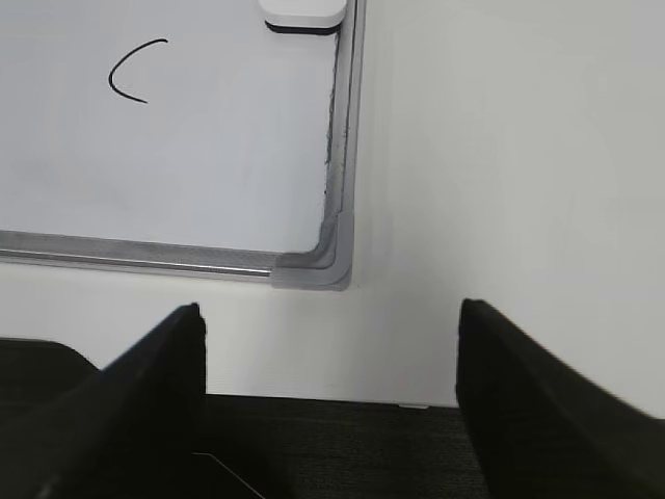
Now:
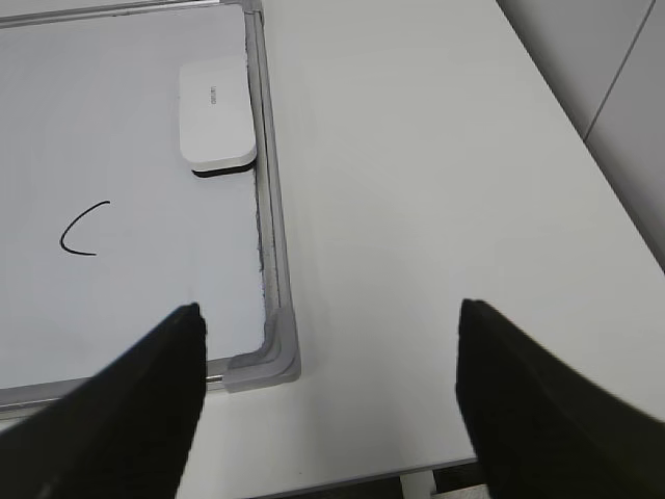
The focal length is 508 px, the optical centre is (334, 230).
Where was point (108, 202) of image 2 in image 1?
[165, 40]
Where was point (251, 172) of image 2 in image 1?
[334, 37]
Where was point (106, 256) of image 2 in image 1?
[158, 107]
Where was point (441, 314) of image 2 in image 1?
[515, 254]
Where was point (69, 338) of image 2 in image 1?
[112, 193]
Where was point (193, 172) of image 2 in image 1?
[267, 24]
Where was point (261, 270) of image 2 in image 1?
[327, 162]
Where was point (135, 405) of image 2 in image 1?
on the gripper
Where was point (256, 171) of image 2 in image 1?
[339, 37]
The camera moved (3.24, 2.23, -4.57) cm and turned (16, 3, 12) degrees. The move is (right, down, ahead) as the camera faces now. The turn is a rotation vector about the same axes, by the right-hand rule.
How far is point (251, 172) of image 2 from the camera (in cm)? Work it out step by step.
Match in image 1: (334, 37)
Lens distortion: small
Corrected for the turn = (334, 37) rotated by (-16, -3, -12) degrees = (285, 193)
Shift in x = 285 - 251 = 34 px
Pixels from centre = 285 - 334 = -49 px
Depth = (focal length · move right - pixels from centre · move ahead) / shift = (508 · 3.24 - (-49) · (-4.57)) / 34 = (1645.92 - 223.93) / 34 = 1421.99 / 34 = 41.8 cm
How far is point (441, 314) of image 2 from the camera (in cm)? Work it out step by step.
Match in image 1: (515, 254)
Lens distortion: small
Corrected for the turn = (515, 254) rotated by (-16, -3, -12) degrees = (509, 362)
Shift in x = 509 - 441 = 68 px
Pixels from centre = 509 - 334 = 175 px
Depth = (focal length · move right - pixels from centre · move ahead) / shift = (508 · 3.24 - 175 · (-4.57)) / 68 = (1645.92 - (-799.75)) / 68 = 2445.67 / 68 = 36.0 cm
